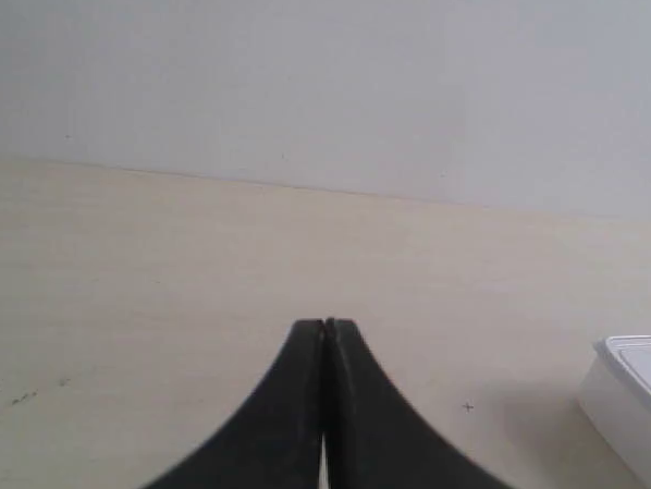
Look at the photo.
### Which is the more distant of the container at pixel <635, 398> and point <2, 0>? Answer in a sentence.
Depth comparison of the container at pixel <635, 398> and point <2, 0>: the farther is point <2, 0>.

### What is the distance between the camera and point <259, 9>? Answer in a sentence.
Seen from the camera, point <259, 9> lies at a depth of 58.7 centimeters.

### Distance from camera to point <578, 260>: does it exceed 100 centimeters?
no

### Are the camera and point <384, 209> more than 44 centimeters apart?
yes

### Please tell me the depth of point <579, 270> as seen from the camera. Answer in a sentence.
The estimated depth of point <579, 270> from the camera is 70.9 centimeters.

### Compute the depth of point <305, 440> in camera coordinates. Answer in a sentence.
The photo places point <305, 440> at a depth of 7.3 centimeters.

